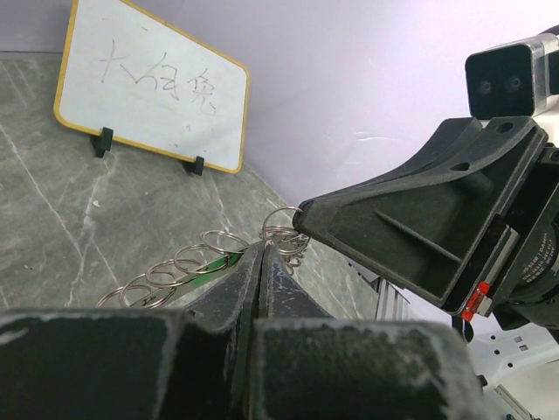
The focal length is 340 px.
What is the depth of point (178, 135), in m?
0.545
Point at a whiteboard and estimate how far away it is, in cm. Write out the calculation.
Pixel: (138, 78)
Endpoints: (64, 54), (246, 106)
Size in pixels = √((246 − 64)² + (106 − 54)²) = 189 px
Physical size ≈ 29.5 cm
Depth = focal length × physical size ÷ size in pixels = 340 × 29.5 ÷ 189 = 53.1 cm
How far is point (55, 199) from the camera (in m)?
0.390
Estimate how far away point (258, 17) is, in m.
0.655
